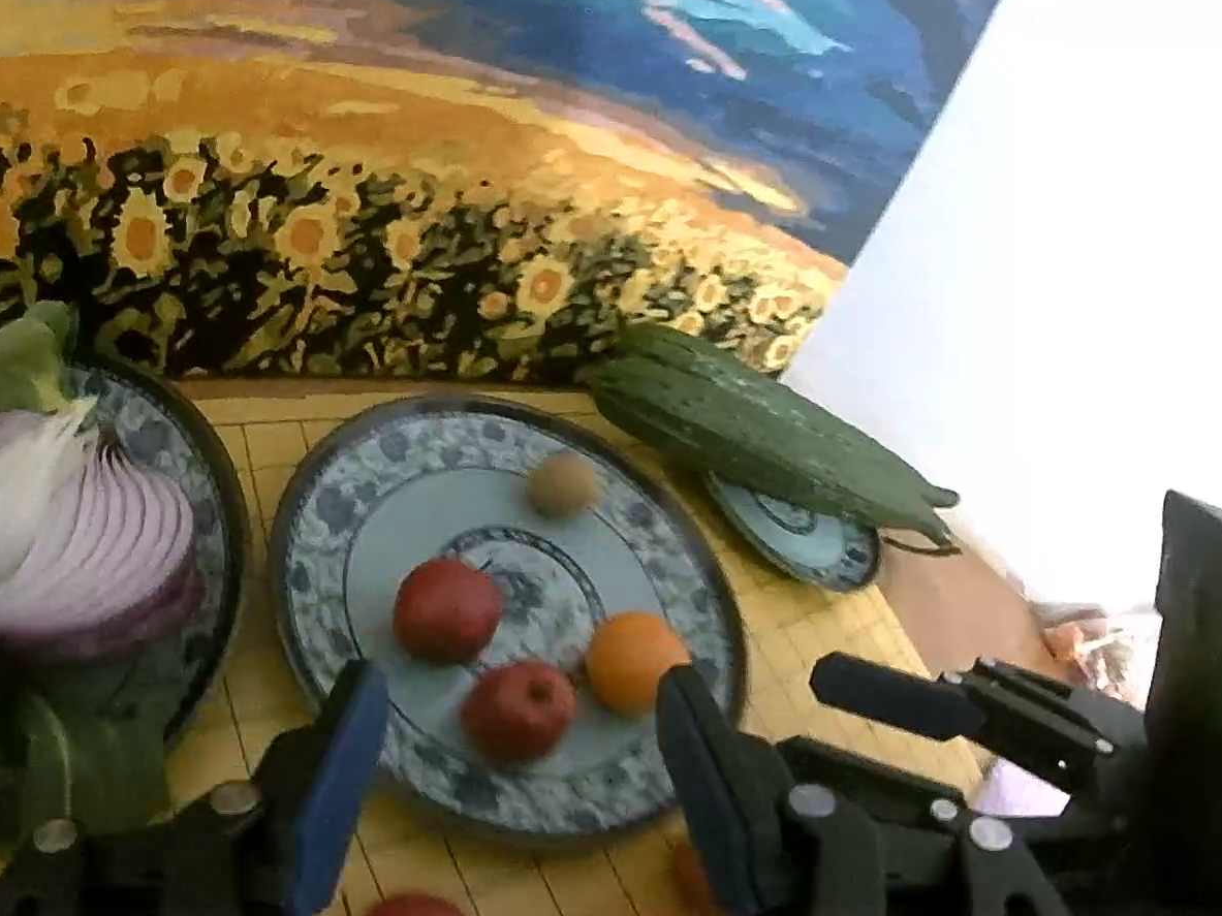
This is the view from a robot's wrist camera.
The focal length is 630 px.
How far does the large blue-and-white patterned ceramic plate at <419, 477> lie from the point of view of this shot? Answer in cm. I'd estimate 23.6 centimetres.
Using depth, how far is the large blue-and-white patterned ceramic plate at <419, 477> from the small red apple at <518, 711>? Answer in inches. About 4.1 inches, straight-line.
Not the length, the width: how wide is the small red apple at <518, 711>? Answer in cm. 2.8 centimetres
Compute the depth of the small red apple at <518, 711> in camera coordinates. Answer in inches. I'd estimate 6.5 inches.
